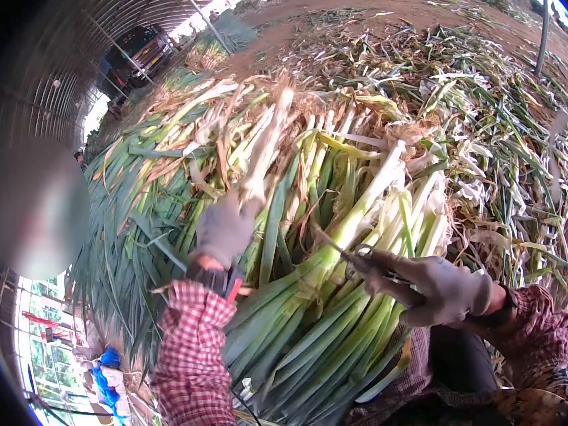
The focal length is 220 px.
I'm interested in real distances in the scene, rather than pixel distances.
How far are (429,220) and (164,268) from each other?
1.929 feet

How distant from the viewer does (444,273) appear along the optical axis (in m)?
0.196

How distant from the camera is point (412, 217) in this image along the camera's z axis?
14.37 inches

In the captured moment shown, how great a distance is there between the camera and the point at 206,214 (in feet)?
1.050

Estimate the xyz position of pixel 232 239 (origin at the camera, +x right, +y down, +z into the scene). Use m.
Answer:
(-0.072, 0.038, 0.300)

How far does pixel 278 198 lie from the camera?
50.8cm

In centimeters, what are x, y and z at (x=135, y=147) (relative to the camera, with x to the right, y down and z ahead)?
(-44.5, -19.1, 51.5)

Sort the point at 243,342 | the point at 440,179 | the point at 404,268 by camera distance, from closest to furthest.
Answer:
the point at 404,268, the point at 243,342, the point at 440,179

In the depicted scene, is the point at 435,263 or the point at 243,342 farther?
the point at 243,342

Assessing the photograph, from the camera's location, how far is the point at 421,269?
0.213m

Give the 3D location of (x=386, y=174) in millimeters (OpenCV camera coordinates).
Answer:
(217, -83, 424)

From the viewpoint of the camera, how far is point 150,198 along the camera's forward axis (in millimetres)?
495

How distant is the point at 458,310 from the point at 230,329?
0.337m

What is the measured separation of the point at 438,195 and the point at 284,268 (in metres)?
0.360

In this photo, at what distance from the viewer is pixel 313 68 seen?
4.534 feet

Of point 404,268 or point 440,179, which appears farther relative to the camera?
point 440,179

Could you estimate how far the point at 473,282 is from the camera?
0.168m

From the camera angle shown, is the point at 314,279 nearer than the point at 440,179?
Yes

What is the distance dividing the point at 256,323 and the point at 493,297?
34.5cm

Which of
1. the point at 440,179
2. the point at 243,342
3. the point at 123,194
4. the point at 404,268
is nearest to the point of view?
the point at 404,268

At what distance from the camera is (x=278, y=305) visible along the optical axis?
1.110 ft

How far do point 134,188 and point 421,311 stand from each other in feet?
2.277

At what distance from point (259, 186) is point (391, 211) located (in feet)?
0.857
